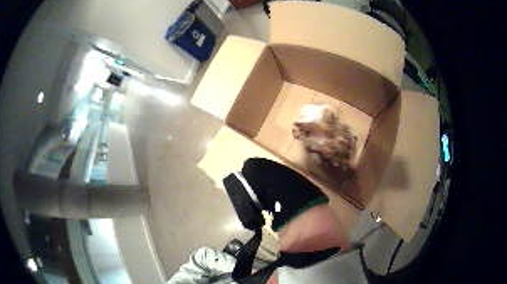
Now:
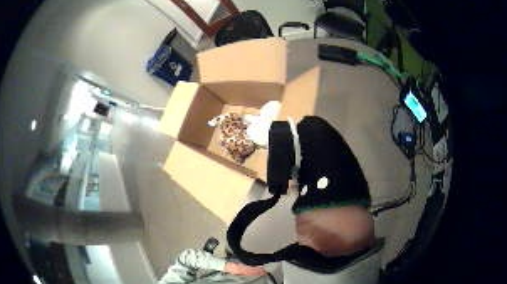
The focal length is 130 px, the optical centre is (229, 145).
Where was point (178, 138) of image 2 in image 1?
[227, 119]
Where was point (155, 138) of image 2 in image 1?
[169, 112]
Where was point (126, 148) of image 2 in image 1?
[138, 120]
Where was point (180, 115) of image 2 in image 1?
[232, 83]
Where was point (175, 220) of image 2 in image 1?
[184, 200]
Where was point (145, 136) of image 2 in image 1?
[158, 109]
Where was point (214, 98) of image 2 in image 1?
[277, 68]
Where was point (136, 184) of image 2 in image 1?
[146, 157]
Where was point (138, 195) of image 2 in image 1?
[147, 169]
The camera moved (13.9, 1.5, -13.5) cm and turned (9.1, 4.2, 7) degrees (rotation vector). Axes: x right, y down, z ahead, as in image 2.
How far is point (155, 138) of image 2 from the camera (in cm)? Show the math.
Match in image 1: (169, 112)
Lens distortion: too large to triangulate
Estimated depth: about 227.2 cm
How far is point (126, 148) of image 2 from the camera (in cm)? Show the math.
Match in image 1: (138, 120)
Lens distortion: too large to triangulate
Estimated depth: about 285.6 cm
